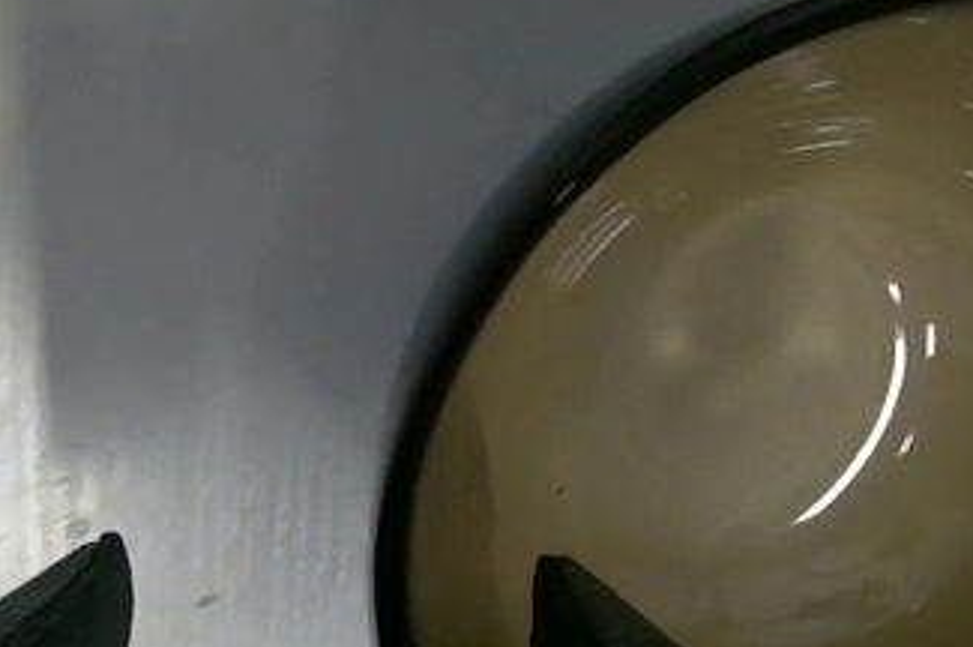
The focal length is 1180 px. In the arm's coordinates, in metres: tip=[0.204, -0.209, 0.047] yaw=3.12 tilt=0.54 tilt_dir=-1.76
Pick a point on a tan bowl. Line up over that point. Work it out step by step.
Tan bowl: pixel (902, 348)
Spot straight below the gripper: (316, 462)
Gap right in the picture ≈ 0.090 m
Gap up in the picture ≈ 0.020 m
Picture right, in the arm's axes = (cos(yaw), sin(yaw)) = (cos(3.12), sin(3.12)) = (-1.000, 0.022)
Picture up, in the arm's axes = (-sin(yaw), cos(yaw)) = (-0.022, -1.000)
Move = gap right × picture right + gap up × picture up = 0.090 × (-1.000, 0.022) + 0.020 × (-0.022, -1.000) = (-0.090, -0.018) m
Target = tip + move = (0.204, -0.209) + (-0.090, -0.018) = (0.114, -0.227) m
Distance to move = √((-0.090)² + (-0.018)²) = 0.092 m
Lined up before the move (within 0.02 m)? 0.092 ≥ 0.02, so no
